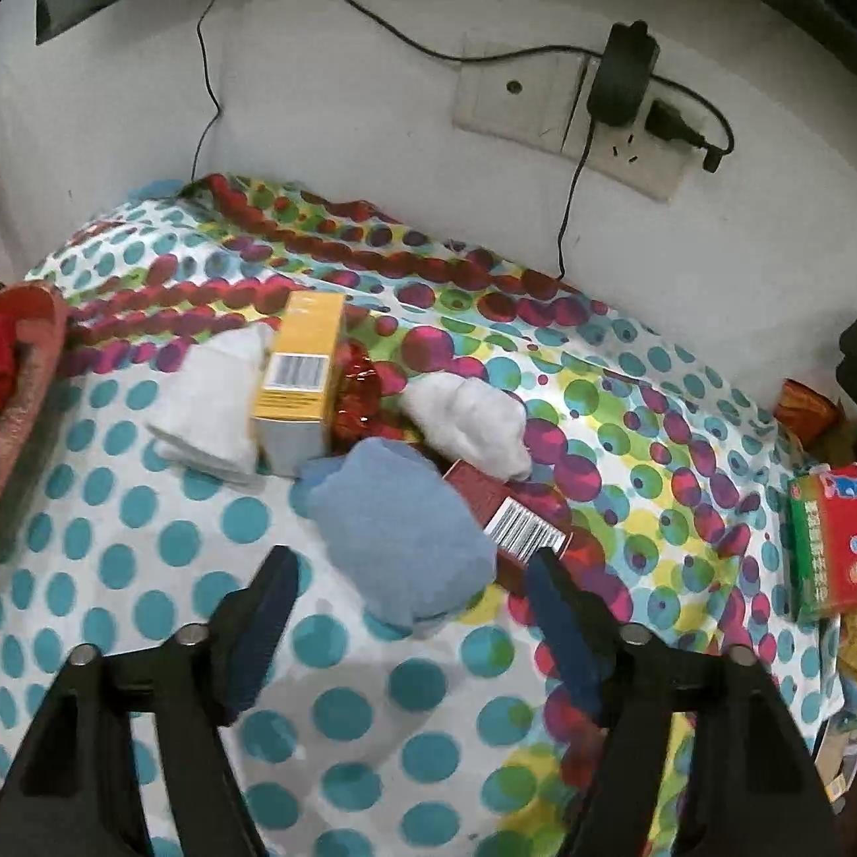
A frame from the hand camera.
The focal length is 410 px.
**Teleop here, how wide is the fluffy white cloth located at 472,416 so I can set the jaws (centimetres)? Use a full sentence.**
The physical width of the fluffy white cloth located at 472,416 comes out to 3.9 cm.

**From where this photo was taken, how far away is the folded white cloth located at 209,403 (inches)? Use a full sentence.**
The camera sees the folded white cloth located at 209,403 at a depth of 6.6 in.

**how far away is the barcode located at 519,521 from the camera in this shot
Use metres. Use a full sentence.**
The barcode located at 519,521 appears at a camera distance of 0.167 m.

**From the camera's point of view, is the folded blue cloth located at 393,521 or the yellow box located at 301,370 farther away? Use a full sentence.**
Comparing how far the yellow box located at 301,370 and the folded blue cloth located at 393,521 are from the camera, the farther is the yellow box.

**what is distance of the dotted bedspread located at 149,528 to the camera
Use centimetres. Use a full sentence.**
Along the camera's viewing axis, the dotted bedspread located at 149,528 is 17.3 cm out.

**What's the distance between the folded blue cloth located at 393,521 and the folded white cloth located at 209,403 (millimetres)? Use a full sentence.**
A string stretched from the folded blue cloth located at 393,521 to the folded white cloth located at 209,403 would measure 101 mm.

